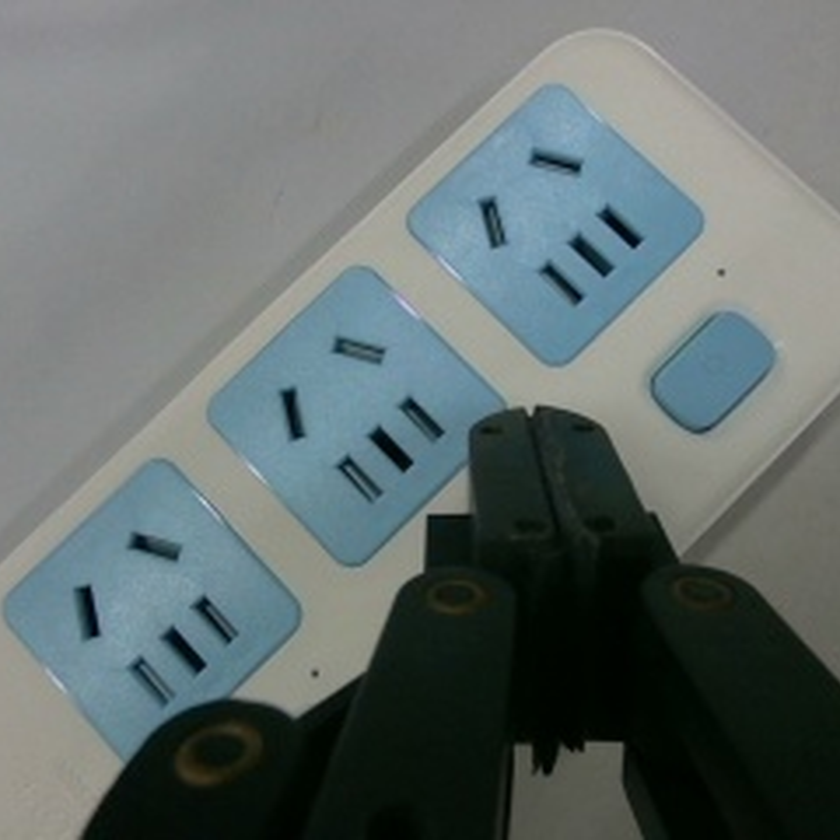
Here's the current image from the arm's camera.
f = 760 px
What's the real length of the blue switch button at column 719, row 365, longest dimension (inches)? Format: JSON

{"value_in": 0.7}

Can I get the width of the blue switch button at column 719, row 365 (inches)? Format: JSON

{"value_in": 0.4}

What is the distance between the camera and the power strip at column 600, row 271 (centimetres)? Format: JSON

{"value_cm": 11.6}

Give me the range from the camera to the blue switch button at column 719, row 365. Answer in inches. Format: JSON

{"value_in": 4.4}

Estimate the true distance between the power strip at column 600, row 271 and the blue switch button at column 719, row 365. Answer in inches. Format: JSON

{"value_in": 0.9}

